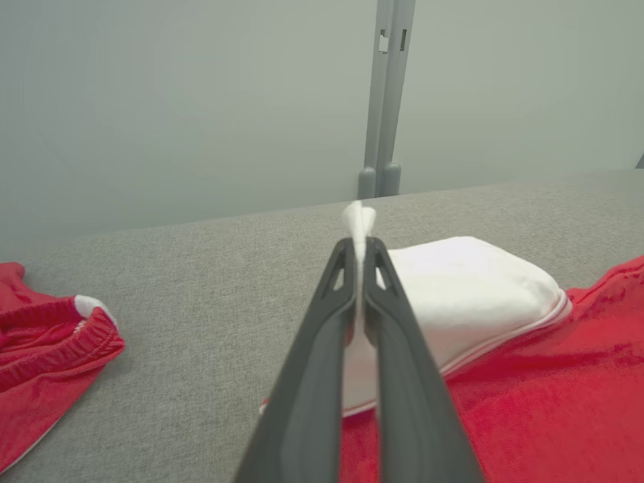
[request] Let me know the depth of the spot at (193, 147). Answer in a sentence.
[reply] The range from the camera to the spot at (193, 147) is 54.3 cm.
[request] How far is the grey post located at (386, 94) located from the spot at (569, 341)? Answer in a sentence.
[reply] The actual distance between the grey post located at (386, 94) and the spot at (569, 341) is close to 48.7 cm.
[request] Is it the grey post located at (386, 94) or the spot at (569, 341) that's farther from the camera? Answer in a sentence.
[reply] As for the grey post located at (386, 94) and the spot at (569, 341), the farther away is the grey post located at (386, 94).
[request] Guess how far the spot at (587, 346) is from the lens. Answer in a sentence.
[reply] The distance between the lens and the spot at (587, 346) is 19.2 cm.
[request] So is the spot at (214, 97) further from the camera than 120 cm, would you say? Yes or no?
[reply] no
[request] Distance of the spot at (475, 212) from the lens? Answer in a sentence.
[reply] The spot at (475, 212) lies at roughly 32.5 cm from the camera.
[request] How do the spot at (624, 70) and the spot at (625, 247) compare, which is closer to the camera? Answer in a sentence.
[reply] Of the spot at (624, 70) and the spot at (625, 247), the one in front from the camera's view is the spot at (625, 247).
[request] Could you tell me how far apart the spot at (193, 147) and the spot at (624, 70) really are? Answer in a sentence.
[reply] The distance from the spot at (193, 147) to the spot at (624, 70) is 91.6 cm.
